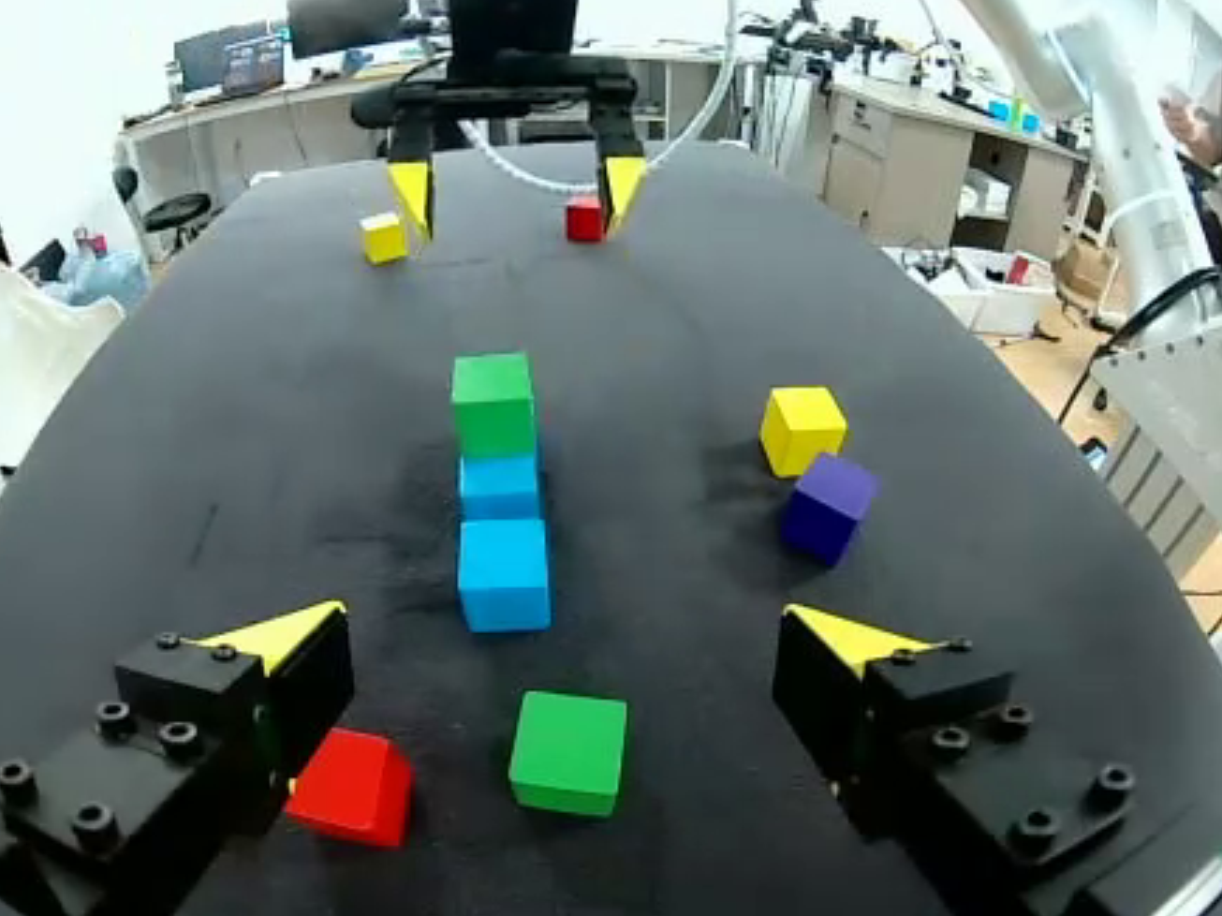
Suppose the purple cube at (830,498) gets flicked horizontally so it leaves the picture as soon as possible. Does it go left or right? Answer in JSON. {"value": "right"}
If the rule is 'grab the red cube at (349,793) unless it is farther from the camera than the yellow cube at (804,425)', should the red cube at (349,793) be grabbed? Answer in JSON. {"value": "yes"}
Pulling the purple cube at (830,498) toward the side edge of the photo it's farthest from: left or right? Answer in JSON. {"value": "left"}
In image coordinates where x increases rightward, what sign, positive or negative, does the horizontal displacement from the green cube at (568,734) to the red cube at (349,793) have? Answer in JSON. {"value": "negative"}
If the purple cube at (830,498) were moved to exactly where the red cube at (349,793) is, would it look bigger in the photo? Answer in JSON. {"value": "yes"}
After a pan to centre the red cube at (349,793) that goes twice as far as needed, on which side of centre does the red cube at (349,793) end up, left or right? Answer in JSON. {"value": "right"}
